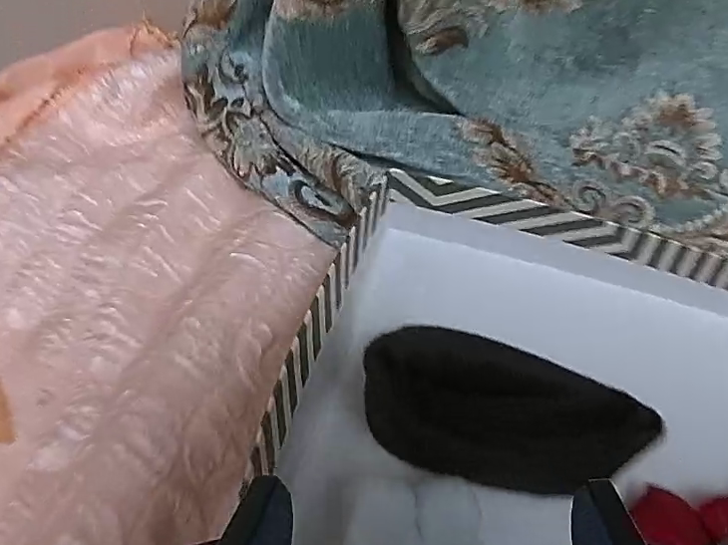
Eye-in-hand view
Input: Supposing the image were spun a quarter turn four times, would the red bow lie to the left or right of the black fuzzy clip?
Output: right
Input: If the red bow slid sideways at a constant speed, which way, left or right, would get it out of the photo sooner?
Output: right
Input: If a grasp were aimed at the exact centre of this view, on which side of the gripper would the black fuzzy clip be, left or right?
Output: right
